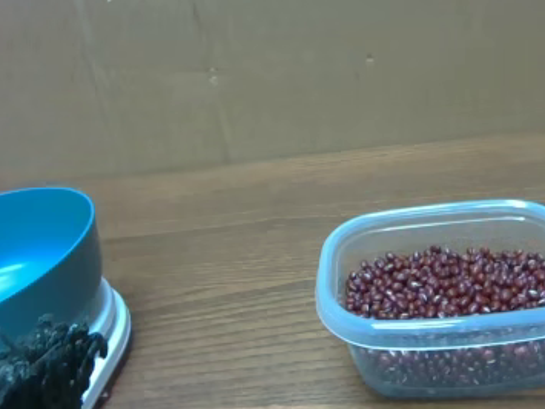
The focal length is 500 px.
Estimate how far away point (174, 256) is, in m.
0.463
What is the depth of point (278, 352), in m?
0.338
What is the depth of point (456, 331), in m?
0.242
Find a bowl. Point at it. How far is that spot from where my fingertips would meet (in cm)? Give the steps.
Where the fingertips would meet: pixel (335, 349), depth ≈ 9.5 cm
Bowl: pixel (455, 355), depth ≈ 25.5 cm
Forward = object depth - fingertip depth = 25.5 - 9.5 = 16.0 cm
Right of the fingertips ≈ 6.1 cm
Down from the fingertips ≈ 6.2 cm
Distance = √(forward² + right² + down²) = √(16.0² + 6.1² + 6.2²) = 18.2 cm
